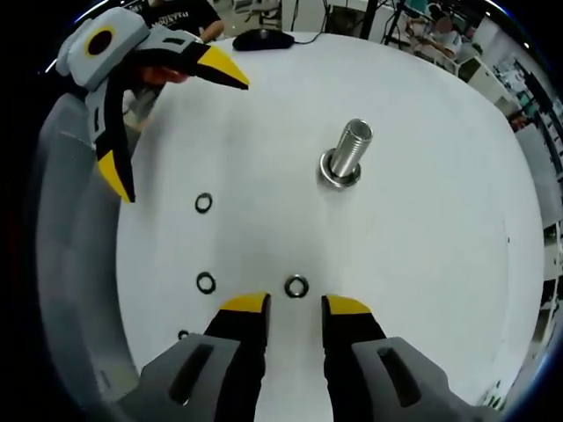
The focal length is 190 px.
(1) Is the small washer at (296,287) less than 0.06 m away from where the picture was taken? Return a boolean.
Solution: False
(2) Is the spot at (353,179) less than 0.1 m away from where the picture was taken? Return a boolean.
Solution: False
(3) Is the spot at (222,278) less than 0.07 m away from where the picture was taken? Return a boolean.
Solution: False
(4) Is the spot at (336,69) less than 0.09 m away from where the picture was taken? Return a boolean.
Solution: False
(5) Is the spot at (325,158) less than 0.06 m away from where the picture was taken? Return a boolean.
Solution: False
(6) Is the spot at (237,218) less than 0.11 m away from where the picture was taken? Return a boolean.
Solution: False
